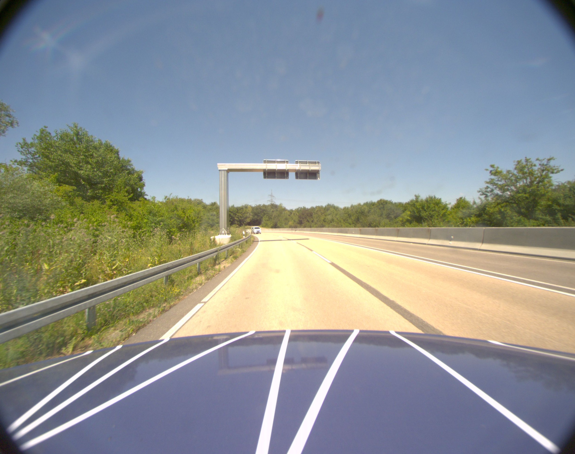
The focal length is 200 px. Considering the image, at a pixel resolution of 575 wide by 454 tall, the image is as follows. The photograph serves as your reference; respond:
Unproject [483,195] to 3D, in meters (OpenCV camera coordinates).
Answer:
(16.99, -2.93, 17.58)

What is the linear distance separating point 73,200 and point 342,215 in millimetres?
68883

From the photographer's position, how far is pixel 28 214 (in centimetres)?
982

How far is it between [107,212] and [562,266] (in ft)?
76.7

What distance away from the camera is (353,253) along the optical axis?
11.8 m

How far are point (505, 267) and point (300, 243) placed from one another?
14240 millimetres

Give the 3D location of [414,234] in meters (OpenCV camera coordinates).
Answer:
(9.55, 0.38, 15.31)

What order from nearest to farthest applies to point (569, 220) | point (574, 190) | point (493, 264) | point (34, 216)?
point (493, 264) < point (34, 216) < point (569, 220) < point (574, 190)

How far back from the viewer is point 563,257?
730 cm

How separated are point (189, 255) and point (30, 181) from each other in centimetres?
811

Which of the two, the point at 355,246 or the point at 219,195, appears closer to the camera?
the point at 355,246

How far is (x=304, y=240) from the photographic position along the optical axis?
77.1 feet

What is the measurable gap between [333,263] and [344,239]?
1405cm

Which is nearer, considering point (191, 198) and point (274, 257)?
point (274, 257)

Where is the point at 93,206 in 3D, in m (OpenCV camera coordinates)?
(-13.91, -1.59, 14.43)

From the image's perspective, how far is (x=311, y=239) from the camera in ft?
79.3

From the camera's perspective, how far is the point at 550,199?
1561cm

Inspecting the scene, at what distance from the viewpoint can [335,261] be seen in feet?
31.1

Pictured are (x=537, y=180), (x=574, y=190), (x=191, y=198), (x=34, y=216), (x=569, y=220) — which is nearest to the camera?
(x=34, y=216)

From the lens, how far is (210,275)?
761 centimetres

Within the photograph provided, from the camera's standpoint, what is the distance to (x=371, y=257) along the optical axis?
9.98 meters

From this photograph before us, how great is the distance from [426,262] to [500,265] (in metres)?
2.22

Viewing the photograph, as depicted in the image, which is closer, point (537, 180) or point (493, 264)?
point (493, 264)
